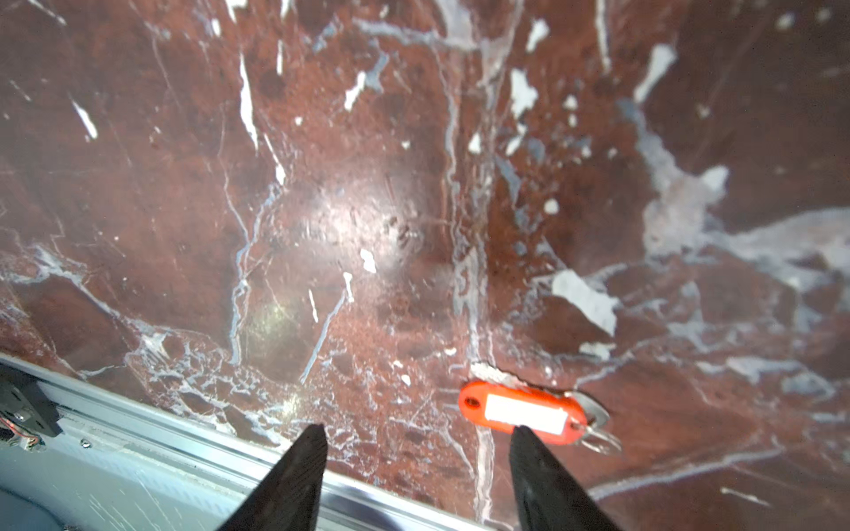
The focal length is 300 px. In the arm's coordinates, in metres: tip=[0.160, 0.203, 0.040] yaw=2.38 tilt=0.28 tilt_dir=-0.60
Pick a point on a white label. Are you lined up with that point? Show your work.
White label: at (503, 410)
Going straight down, the gripper lands at: (433, 356)
Error right in the image ≈ 0.031 m
Error up in the image ≈ -0.018 m
Image right, in the arm's axes = (cos(yaw), sin(yaw)) = (cos(2.38), sin(2.38)) = (-0.724, 0.690)
Image up, in the arm's axes = (-sin(yaw), cos(yaw)) = (-0.690, -0.724)
Move = error right × image right + error up × image up = 0.031 × (-0.724, 0.690) + (-0.018) × (-0.690, -0.724) = (-0.010, 0.034) m
Goal = tip + move = (0.160, 0.203) + (-0.010, 0.034) = (0.150, 0.237) m
Length of the move = √((-0.010)² + 0.034²) = 0.035 m
Lined up (within 0.02 m)? 0.035 ≥ 0.02, so no
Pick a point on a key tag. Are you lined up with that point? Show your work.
Key tag: at (568, 417)
Going straight down, the gripper lands at: (433, 356)
Error right in the image ≈ 0.054 m
Error up in the image ≈ -0.013 m
Image right, in the arm's axes = (cos(yaw), sin(yaw)) = (cos(2.38), sin(2.38)) = (-0.724, 0.690)
Image up, in the arm's axes = (-sin(yaw), cos(yaw)) = (-0.690, -0.724)
Move = error right × image right + error up × image up = 0.054 × (-0.724, 0.690) + (-0.013) × (-0.690, -0.724) = (-0.030, 0.047) m
Goal = tip + move = (0.160, 0.203) + (-0.030, 0.047) = (0.130, 0.250) m
Length of the move = √((-0.030)² + 0.047²) = 0.056 m
Lined up (within 0.02 m)? 0.056 ≥ 0.02, so no
